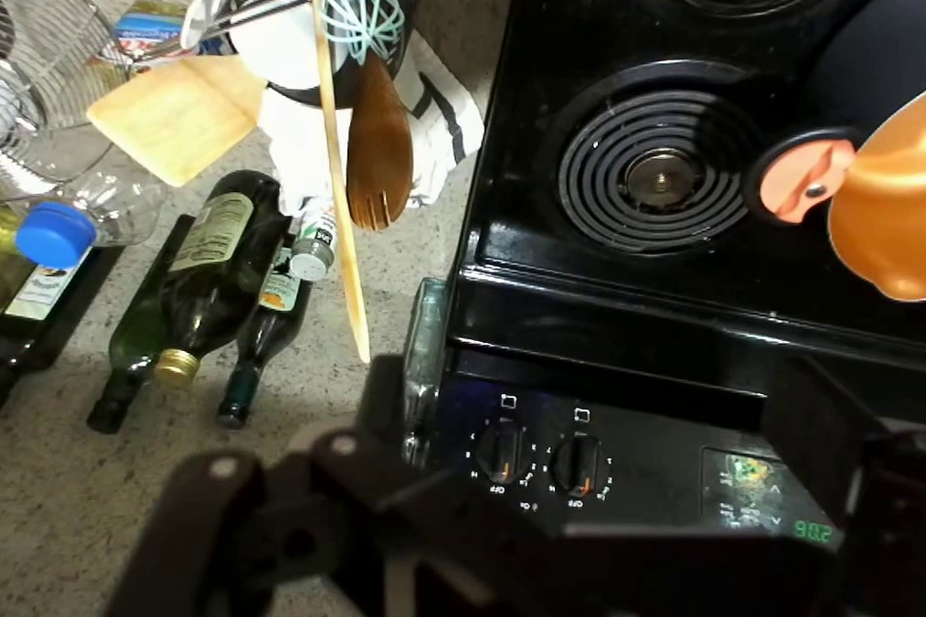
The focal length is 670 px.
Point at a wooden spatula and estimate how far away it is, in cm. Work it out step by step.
Location: (178, 112)
Opposite edges: (152, 68), (220, 157)
Size in the image = sqrt((220 - 152)^2 + (157 - 68)^2) = 112 px
True size: about 6.5 cm
Depth = focal length * true size / size in the image = 670 * 6.5 / 112 = 38.9 cm
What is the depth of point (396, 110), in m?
0.41
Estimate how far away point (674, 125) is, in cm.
57.7
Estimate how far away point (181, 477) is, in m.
0.11
